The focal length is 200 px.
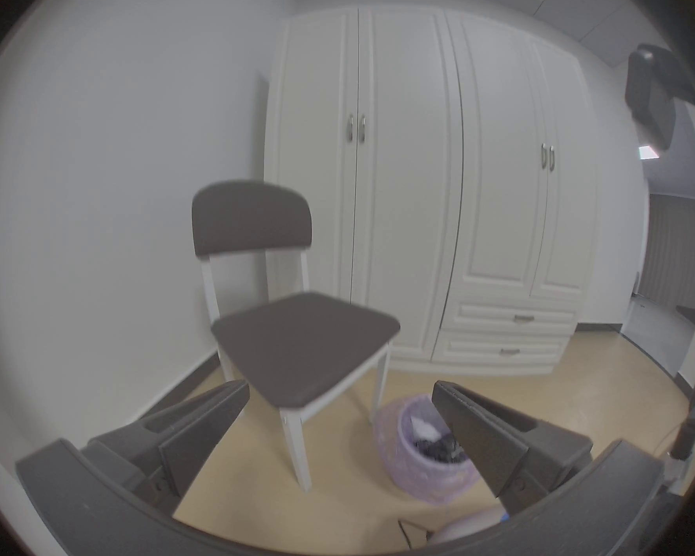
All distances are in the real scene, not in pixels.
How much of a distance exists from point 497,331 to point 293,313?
0.871 metres

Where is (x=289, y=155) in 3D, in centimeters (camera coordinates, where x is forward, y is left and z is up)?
(73.9, 23.3, 50.1)

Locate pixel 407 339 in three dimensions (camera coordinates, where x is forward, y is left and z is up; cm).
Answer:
(87.1, -27.3, -27.3)

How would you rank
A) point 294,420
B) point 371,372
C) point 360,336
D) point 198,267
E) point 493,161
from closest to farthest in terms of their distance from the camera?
1. point 294,420
2. point 360,336
3. point 493,161
4. point 198,267
5. point 371,372

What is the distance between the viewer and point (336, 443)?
55.4 cm

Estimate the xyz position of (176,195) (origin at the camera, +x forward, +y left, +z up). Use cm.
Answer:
(55.8, 60.8, 30.4)

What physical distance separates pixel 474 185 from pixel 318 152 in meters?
0.606

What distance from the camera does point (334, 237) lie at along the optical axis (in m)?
0.802

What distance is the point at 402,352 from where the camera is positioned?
35.20 inches

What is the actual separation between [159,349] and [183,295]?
0.737 ft

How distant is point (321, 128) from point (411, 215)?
1.610 ft

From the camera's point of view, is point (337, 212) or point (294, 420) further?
point (337, 212)

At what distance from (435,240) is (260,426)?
940mm

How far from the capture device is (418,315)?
831 mm

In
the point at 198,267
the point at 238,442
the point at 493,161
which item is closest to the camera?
the point at 238,442

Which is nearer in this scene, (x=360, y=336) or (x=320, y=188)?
(x=360, y=336)

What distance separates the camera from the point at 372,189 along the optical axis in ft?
2.381

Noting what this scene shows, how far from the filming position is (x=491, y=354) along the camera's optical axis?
0.819m

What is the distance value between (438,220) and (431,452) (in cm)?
72.8

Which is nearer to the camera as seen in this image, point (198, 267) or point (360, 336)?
point (360, 336)

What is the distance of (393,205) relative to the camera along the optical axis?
28.69 inches

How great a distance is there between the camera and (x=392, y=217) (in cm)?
74.2

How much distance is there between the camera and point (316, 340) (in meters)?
0.413
